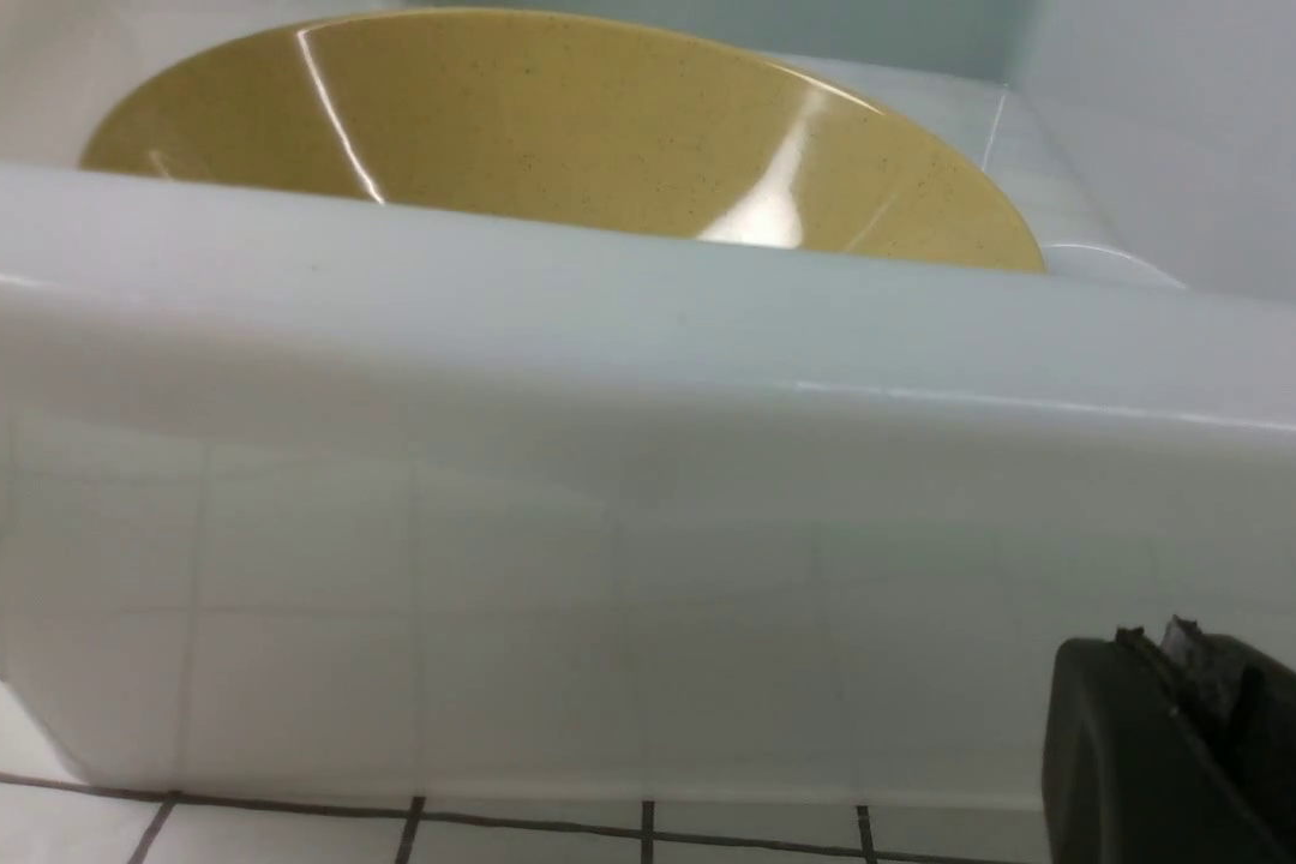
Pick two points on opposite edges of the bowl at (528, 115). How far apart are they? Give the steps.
Actual size ≈ 21.4 cm
Edges: (161, 72), (976, 167)
Size in the image = √((976 − 161)² + (167 − 72)²) = 821 px
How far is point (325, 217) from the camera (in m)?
0.125
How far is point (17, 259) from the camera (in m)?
0.113
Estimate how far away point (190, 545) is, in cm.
14.9
